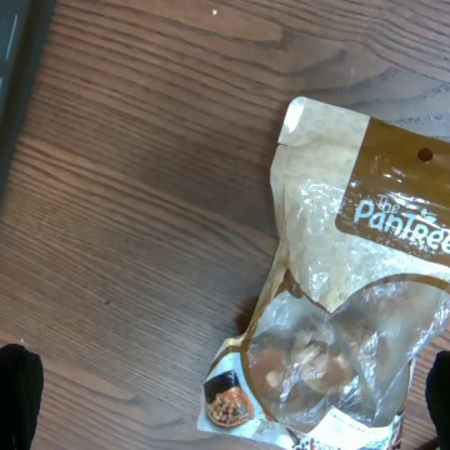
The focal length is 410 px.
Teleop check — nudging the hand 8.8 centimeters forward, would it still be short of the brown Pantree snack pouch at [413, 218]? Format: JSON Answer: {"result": true}
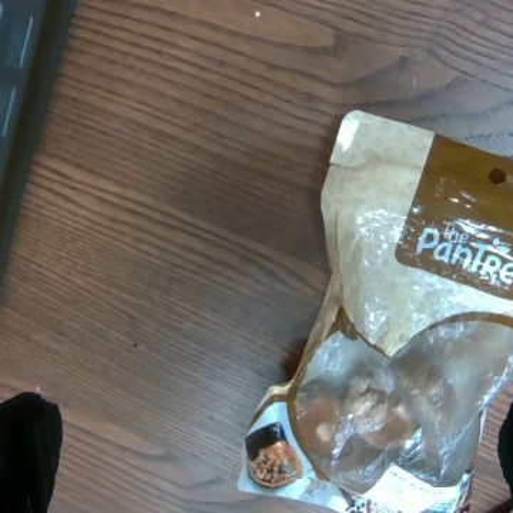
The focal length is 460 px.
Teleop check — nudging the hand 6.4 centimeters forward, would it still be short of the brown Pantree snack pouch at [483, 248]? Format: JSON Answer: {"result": true}
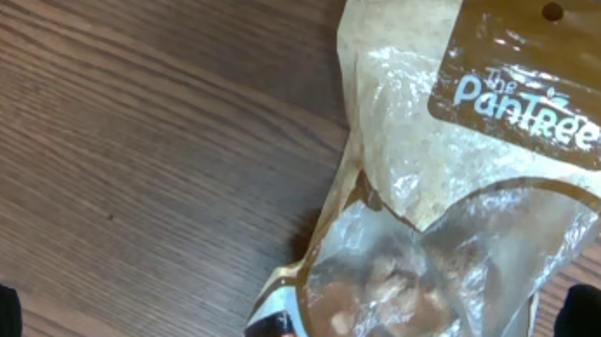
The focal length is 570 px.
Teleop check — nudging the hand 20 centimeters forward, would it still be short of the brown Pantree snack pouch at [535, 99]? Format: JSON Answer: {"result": false}
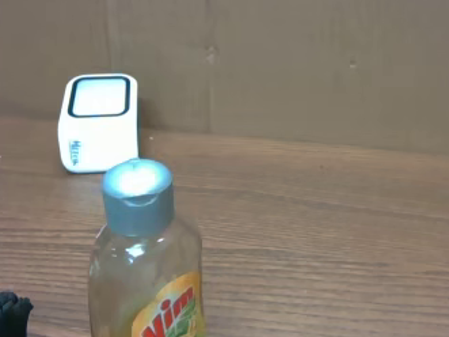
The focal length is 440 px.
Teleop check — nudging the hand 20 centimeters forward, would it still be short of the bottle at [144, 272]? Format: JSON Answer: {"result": false}
